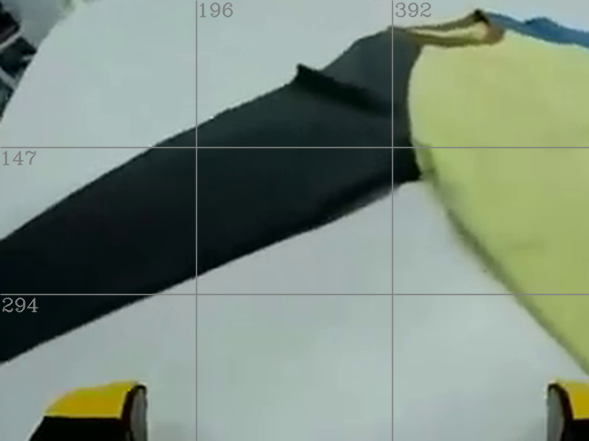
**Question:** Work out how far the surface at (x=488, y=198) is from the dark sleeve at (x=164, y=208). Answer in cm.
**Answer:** 17.6 centimeters.

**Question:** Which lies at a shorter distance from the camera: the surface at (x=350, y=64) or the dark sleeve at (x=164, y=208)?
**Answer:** The dark sleeve at (x=164, y=208).

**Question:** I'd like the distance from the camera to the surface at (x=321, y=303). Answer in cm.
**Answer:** 17.0 centimeters.

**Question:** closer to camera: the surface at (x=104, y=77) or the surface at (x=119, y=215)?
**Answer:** The surface at (x=119, y=215).

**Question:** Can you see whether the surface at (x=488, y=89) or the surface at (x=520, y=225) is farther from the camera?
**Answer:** The surface at (x=488, y=89).

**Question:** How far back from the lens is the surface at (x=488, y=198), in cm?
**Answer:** 19.3 centimeters.

